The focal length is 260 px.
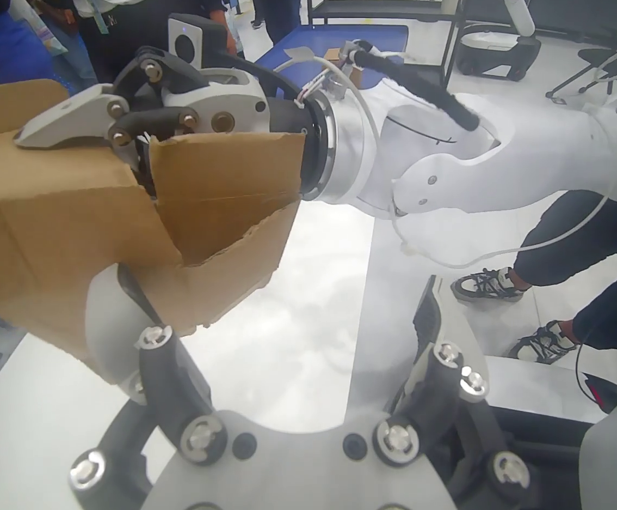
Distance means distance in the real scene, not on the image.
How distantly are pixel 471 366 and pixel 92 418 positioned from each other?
51.5 cm

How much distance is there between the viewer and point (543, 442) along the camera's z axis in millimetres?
571

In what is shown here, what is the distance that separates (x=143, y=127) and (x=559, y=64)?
405.6cm

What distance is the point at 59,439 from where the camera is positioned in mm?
339

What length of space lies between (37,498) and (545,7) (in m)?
4.923

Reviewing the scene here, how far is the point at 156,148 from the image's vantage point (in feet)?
0.328

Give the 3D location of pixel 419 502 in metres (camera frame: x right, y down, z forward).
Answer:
(0.022, 0.049, 0.047)

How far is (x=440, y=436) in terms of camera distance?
0.062 metres

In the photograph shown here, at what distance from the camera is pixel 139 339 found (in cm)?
7.5

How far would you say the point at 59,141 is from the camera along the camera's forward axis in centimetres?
11.2

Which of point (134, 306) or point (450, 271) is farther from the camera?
point (450, 271)

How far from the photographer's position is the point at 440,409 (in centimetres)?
6.5

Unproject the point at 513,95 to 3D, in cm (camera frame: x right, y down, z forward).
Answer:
(177.2, -137.8, 219.8)

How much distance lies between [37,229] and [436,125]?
0.228 m

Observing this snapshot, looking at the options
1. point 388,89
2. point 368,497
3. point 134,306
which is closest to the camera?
point 368,497

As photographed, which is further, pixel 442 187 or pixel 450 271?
pixel 450 271

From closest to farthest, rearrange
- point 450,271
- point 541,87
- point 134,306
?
1. point 134,306
2. point 450,271
3. point 541,87

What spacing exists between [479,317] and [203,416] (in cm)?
129.9

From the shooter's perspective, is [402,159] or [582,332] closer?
[402,159]

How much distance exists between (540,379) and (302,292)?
26.52 inches

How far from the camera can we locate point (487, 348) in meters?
1.014

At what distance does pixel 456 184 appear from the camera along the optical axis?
20.1cm

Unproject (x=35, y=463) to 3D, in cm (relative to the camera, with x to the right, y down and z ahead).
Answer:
(-40.1, 30.4, 31.9)
